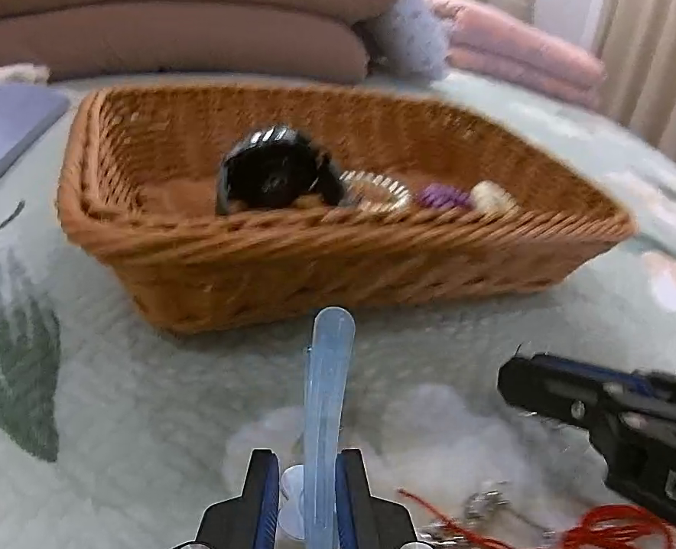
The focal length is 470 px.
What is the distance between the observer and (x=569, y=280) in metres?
0.29

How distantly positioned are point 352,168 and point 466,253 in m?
0.16

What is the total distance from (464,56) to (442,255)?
4.189ft

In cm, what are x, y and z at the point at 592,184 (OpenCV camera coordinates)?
(16.0, -6.1, 26.4)

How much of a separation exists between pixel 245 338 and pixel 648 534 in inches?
7.14

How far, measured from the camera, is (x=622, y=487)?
0.299 feet

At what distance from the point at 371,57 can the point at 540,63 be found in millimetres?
785

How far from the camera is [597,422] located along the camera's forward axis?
0.12 meters

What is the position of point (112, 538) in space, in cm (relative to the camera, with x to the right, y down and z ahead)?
(-6.4, 7.4, 10.8)

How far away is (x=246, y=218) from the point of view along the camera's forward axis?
0.448 ft

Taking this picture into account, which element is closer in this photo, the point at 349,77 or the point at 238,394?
the point at 238,394

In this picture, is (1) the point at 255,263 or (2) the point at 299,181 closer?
(1) the point at 255,263

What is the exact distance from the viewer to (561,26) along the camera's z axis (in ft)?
6.33

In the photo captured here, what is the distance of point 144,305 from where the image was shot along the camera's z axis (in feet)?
0.54

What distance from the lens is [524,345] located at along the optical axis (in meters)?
0.22

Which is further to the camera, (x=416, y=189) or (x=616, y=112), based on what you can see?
(x=616, y=112)

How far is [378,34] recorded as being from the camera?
0.73 m

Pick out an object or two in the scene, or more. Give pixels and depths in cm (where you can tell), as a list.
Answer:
- pale blue clip [323, 431]: 12.3 cm
- wicker basket [336, 268]
- red cord [619, 530]
- black watch [278, 182]: 22.2 cm
